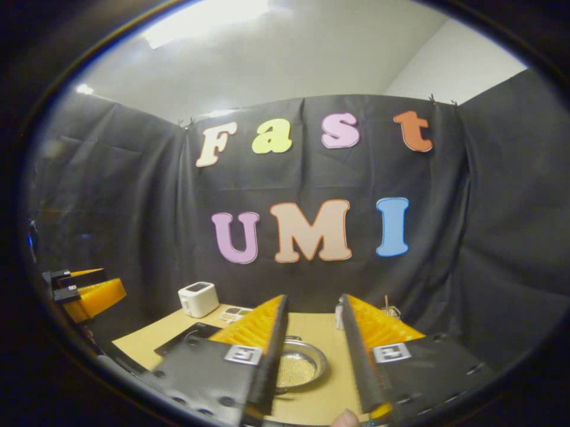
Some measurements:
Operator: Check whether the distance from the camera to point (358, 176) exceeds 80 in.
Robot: nope
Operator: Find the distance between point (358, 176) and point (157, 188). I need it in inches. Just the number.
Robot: 43.0
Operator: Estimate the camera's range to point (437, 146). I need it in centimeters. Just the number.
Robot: 70.4
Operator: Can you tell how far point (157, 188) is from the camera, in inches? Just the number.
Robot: 35.9
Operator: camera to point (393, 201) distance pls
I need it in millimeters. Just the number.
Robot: 775
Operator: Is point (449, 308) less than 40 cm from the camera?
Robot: nope
